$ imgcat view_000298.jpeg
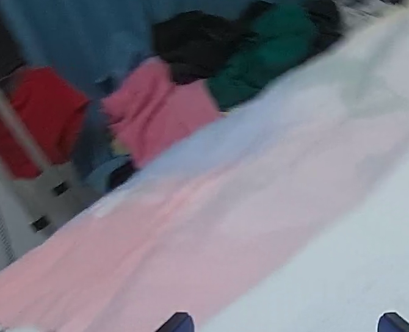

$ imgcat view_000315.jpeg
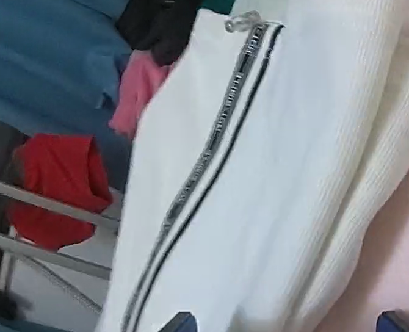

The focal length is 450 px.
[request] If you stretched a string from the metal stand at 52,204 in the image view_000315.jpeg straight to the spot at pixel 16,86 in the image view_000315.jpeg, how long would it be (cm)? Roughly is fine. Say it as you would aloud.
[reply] forty-five centimetres
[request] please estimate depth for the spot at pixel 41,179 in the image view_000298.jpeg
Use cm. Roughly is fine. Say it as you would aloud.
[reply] one hundred thirty-two centimetres
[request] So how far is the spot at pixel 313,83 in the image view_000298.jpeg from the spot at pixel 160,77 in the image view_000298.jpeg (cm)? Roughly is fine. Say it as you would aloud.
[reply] ninety-three centimetres
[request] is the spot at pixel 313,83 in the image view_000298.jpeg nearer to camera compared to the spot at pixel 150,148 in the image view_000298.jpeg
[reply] yes
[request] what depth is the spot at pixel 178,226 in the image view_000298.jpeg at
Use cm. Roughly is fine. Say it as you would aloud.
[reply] forty-two centimetres
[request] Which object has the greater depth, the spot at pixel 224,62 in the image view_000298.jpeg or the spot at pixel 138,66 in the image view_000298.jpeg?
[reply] the spot at pixel 138,66 in the image view_000298.jpeg
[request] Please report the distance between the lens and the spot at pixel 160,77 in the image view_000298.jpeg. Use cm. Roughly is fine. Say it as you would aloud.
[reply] one hundred thirty-nine centimetres
